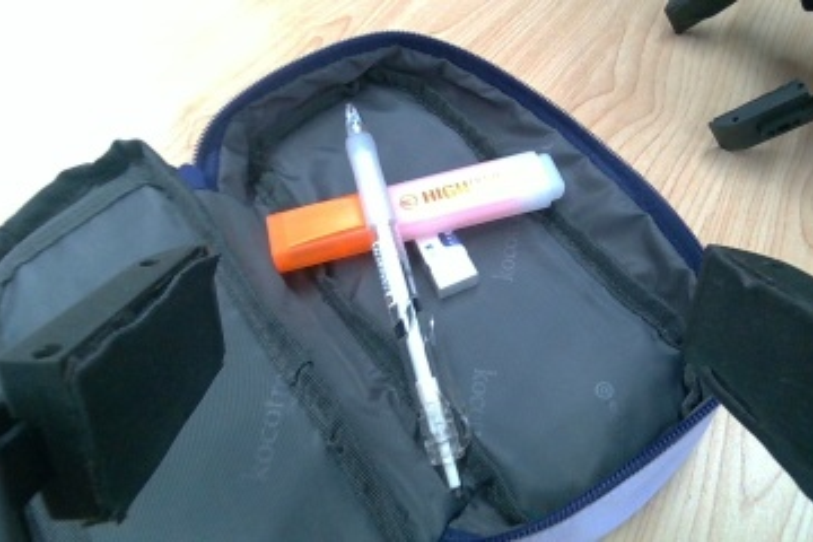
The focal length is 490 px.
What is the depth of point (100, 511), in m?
0.07
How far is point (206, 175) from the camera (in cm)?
20.2
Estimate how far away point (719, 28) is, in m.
0.31
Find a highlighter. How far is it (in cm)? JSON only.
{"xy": [418, 208], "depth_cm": 19.5}
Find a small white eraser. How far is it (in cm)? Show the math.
Location: (448, 265)
Endpoints: (437, 236), (461, 289)
Size in pixels = sqrt((461 - 437)^2 + (289 - 236)^2) = 58 px
True size: about 2.4 cm
Distance = focal length * true size / size in pixels = 490 * 2.4 / 58 = 20.3 cm
